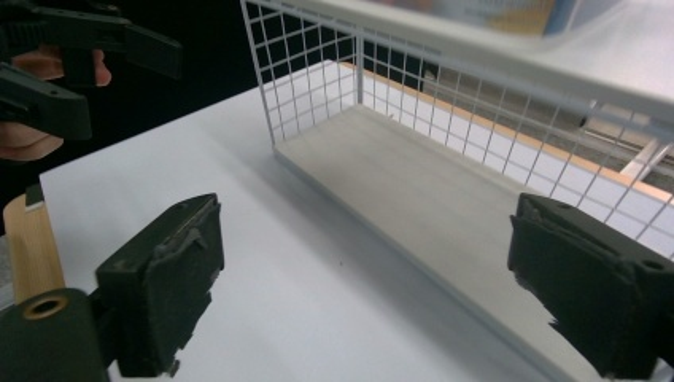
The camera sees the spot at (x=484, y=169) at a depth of 382 mm.
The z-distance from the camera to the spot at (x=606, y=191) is 364 mm.
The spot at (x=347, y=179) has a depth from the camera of 387 mm.
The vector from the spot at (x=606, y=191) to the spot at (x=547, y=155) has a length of 75 mm.
